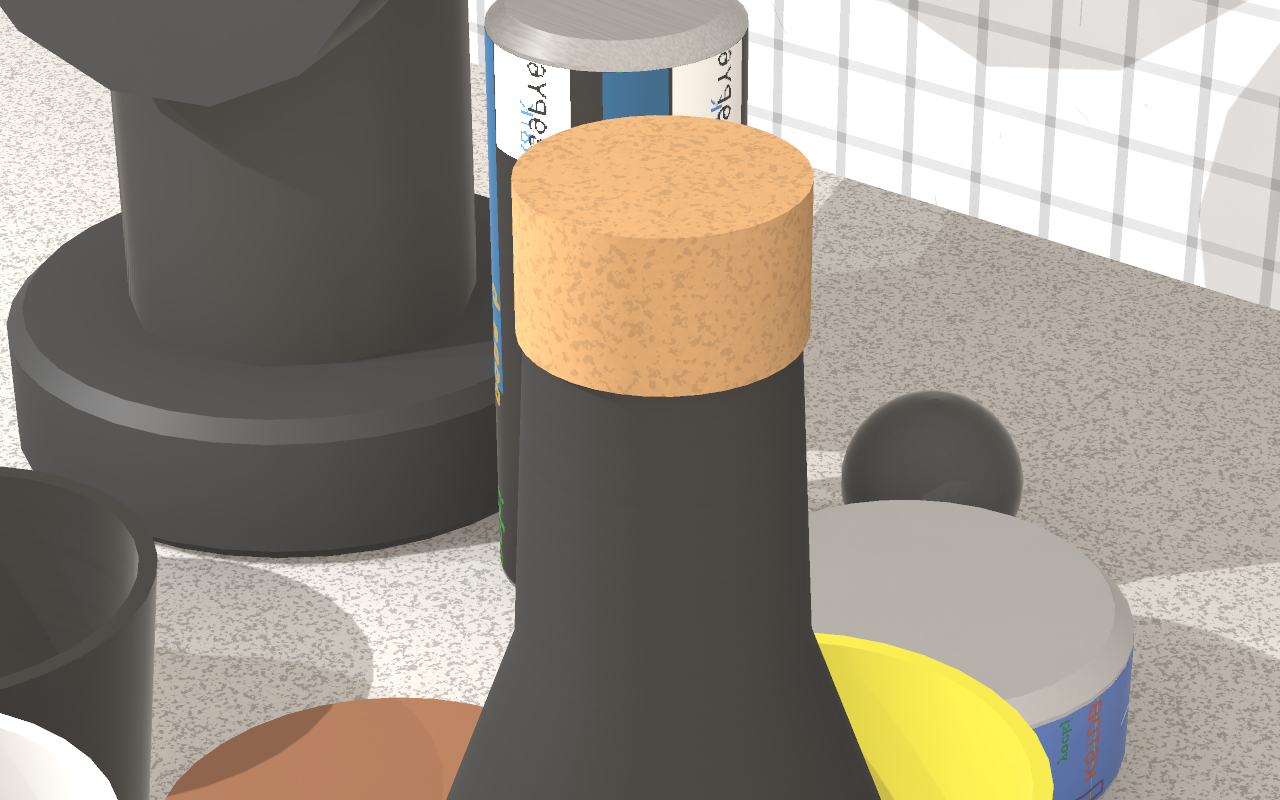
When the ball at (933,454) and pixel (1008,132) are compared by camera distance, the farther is pixel (1008,132).
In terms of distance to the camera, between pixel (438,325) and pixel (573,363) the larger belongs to pixel (438,325).
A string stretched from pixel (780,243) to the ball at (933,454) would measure 36 cm.
